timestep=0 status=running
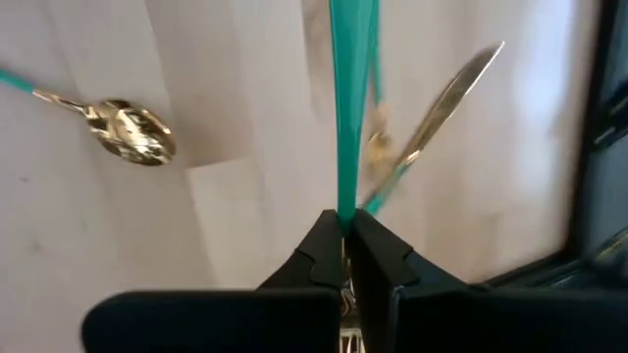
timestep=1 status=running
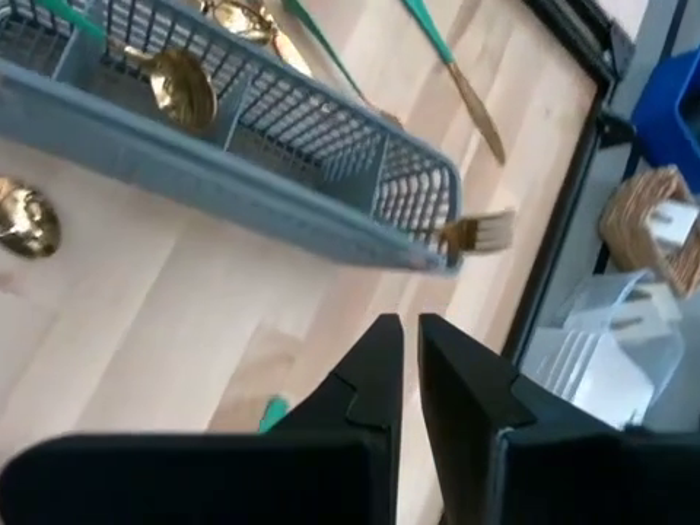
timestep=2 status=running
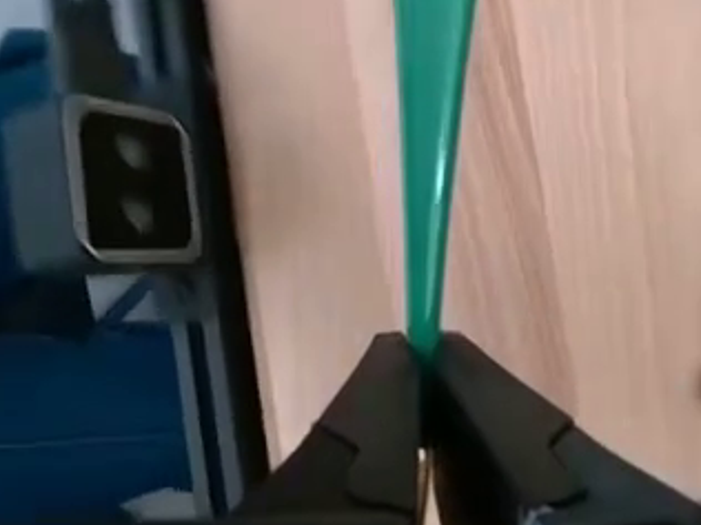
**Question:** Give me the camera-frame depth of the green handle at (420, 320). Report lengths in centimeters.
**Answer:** approx. 10.4 cm

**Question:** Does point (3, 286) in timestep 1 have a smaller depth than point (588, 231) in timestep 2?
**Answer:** no

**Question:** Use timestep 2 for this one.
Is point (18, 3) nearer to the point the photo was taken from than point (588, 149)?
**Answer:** no

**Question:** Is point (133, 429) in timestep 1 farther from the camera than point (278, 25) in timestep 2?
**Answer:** yes

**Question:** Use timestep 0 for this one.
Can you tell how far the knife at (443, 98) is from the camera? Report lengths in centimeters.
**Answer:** approx. 27.0 cm

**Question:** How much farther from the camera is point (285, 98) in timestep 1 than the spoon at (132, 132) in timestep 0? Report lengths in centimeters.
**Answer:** 15.7 cm

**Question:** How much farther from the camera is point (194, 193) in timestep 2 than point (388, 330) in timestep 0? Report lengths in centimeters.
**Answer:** 15.4 cm

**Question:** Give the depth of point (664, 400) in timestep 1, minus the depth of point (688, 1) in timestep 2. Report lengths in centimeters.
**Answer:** 210.6 cm

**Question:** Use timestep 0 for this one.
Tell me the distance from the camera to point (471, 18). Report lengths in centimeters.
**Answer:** approx. 25.9 cm

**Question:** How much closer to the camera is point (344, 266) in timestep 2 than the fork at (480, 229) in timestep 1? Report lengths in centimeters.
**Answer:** 11.2 cm

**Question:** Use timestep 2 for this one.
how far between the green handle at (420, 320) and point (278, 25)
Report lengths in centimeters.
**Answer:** approx. 14.9 cm

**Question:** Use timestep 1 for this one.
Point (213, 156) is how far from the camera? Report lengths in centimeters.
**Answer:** approx. 21.3 cm

